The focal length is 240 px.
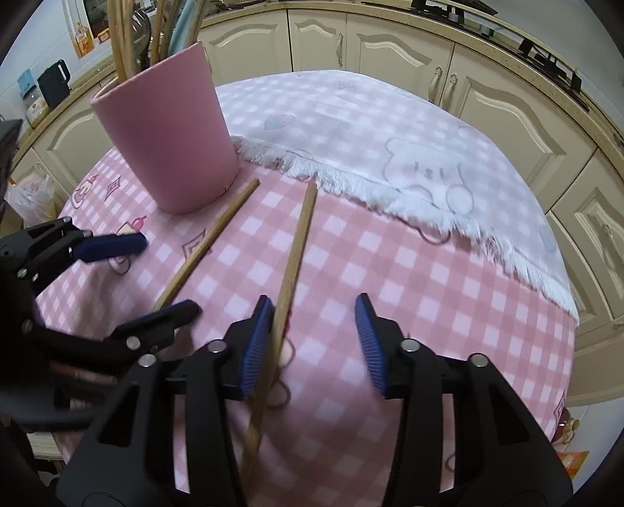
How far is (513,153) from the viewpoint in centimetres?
40.2

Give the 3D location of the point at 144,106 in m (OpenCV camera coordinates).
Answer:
(-0.088, -0.069, 0.087)

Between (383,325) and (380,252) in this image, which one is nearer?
(383,325)

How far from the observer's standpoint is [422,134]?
197mm

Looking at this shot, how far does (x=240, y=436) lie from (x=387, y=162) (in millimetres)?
206

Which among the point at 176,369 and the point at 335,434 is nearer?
the point at 176,369

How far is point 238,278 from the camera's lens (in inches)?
5.36

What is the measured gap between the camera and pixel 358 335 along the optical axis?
11.5 centimetres

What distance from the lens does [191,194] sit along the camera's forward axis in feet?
0.495

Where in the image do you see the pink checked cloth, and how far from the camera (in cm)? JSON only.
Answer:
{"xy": [389, 273], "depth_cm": 13.4}

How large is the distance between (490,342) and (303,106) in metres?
0.262

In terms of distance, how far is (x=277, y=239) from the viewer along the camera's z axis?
0.486 feet

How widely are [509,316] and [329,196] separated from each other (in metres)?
0.150

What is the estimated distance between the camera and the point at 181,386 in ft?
0.204

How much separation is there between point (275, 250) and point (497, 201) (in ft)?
0.589

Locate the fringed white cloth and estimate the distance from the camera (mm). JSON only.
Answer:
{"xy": [370, 129], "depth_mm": 199}

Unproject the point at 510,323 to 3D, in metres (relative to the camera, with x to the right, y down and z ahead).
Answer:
(0.127, 0.054, 0.110)

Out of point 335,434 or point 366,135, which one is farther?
point 366,135

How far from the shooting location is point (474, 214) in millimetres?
149
